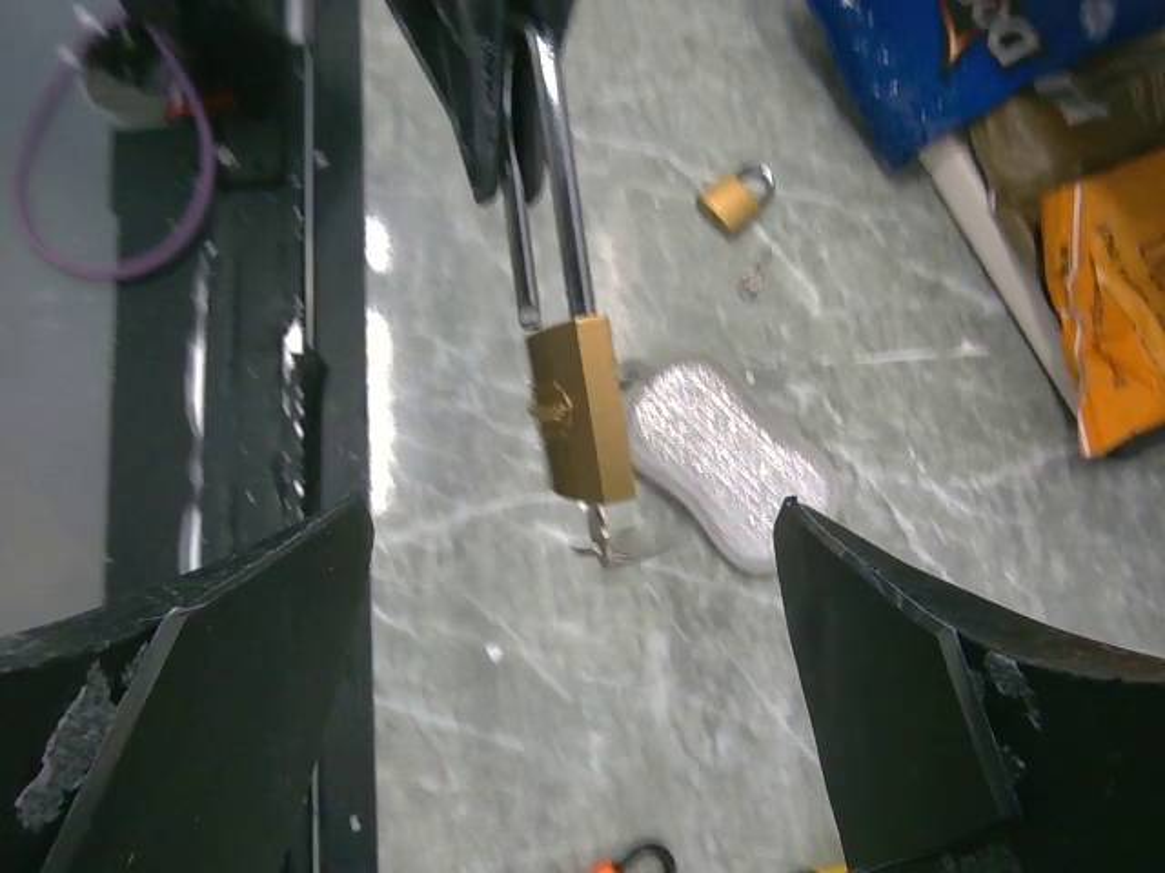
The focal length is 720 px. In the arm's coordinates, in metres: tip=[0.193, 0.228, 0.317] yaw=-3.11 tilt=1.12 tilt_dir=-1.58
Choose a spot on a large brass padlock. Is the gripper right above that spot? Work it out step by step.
Large brass padlock: pixel (576, 404)
Going straight down, the gripper lands at: (554, 580)
Gap right in the picture ~ 0.002 m
Gap up in the picture ~ 0.031 m
Picture right, in the arm's axes = (cos(yaw), sin(yaw)) = (cos(-3.11), sin(-3.11)) = (-1.000, -0.032)
Picture up, in the arm's axes = (-sin(yaw), cos(yaw)) = (0.032, -1.000)
Move = gap right * picture right + gap up * picture up = 0.002 * (-1.000, -0.032) + 0.031 * (0.032, -1.000) = (-0.001, -0.031) m
Target = tip + move = (0.193, 0.228) + (-0.001, -0.031) = (0.192, 0.197) m
Distance to move = sqrt((-0.001)**2 + (-0.031)**2) = 0.031 m
Lined up (within 0.02 m)? 0.031 >= 0.02, so no
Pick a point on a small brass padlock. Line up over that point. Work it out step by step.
Small brass padlock: pixel (730, 204)
Going straight down, the gripper lands at: (554, 580)
Gap right in the picture ~ 0.119 m
Gap up in the picture ~ 0.257 m
Picture right, in the arm's axes = (cos(yaw), sin(yaw)) = (cos(-3.11), sin(-3.11)) = (-1.000, -0.032)
Picture up, in the arm's axes = (-sin(yaw), cos(yaw)) = (0.032, -1.000)
Move = gap right * picture right + gap up * picture up = 0.119 * (-1.000, -0.032) + 0.257 * (0.032, -1.000) = (-0.111, -0.261) m
Target = tip + move = (0.193, 0.228) + (-0.111, -0.261) = (0.082, -0.033) m
Distance to move = sqrt((-0.111)**2 + (-0.261)**2) = 0.284 m
Lined up already (within 0.02 m)? 0.284 >= 0.02, so no
